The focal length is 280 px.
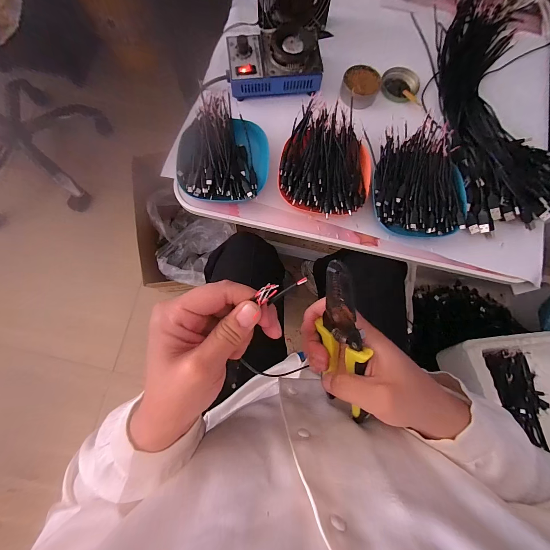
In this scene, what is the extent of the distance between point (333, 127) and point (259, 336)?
1.135ft

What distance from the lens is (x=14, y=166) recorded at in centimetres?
90.4

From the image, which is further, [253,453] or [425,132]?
[425,132]

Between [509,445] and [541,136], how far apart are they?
21.10 inches

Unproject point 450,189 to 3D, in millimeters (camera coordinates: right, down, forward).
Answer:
(266, -129, 419)

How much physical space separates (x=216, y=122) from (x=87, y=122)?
86.4cm

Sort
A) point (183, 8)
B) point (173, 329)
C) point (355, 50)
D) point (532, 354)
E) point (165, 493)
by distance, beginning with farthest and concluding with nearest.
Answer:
point (183, 8) → point (532, 354) → point (355, 50) → point (165, 493) → point (173, 329)

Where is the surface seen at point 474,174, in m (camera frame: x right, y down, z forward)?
(0.312, -0.157, 0.434)

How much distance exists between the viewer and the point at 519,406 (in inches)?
20.68

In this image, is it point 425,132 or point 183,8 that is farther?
point 183,8

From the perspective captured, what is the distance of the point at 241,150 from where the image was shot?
0.45 metres

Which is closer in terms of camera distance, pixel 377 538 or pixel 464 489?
pixel 377 538

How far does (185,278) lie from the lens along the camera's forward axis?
0.68 metres

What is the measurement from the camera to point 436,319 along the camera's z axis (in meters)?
0.76

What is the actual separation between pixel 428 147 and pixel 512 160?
13.1cm

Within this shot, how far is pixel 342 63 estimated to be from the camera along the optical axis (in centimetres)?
50.5

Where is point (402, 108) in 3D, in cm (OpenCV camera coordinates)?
(21.9, -28.5, 47.5)

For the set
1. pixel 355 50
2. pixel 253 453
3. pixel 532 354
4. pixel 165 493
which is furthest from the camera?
pixel 532 354

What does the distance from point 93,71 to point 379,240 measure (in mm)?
1365

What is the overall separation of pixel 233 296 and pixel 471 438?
23.0 cm

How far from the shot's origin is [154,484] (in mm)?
228

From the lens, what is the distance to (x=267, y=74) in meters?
0.44

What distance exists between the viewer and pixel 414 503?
7.83 inches
